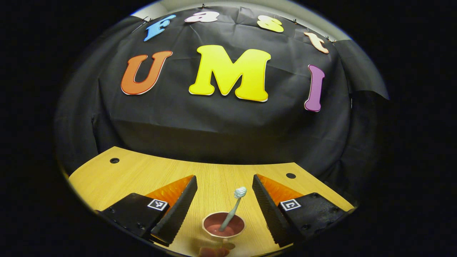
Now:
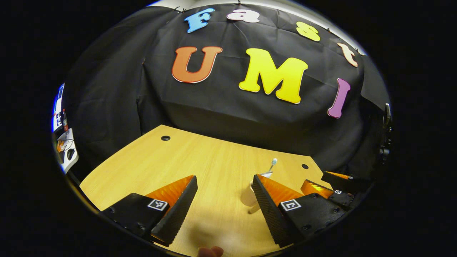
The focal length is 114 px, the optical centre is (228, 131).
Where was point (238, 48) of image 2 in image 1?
[190, 48]
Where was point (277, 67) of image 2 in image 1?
[233, 61]
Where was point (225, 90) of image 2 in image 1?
[174, 97]
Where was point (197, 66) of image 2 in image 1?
[144, 74]
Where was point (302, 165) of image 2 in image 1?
[286, 174]
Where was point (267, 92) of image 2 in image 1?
[223, 92]
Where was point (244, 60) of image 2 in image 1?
[195, 60]
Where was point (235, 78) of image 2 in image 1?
[184, 82]
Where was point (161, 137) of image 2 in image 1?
[110, 160]
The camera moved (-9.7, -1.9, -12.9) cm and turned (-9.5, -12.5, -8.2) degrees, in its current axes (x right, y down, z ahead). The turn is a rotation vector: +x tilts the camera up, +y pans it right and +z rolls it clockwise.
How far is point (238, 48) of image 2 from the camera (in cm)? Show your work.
Match in image 1: (190, 48)
Lens distortion: too large to triangulate
Estimated depth ≈ 46.0 cm
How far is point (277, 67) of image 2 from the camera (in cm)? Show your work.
Match in image 1: (233, 61)
Lens distortion: too large to triangulate
Estimated depth ≈ 47.9 cm
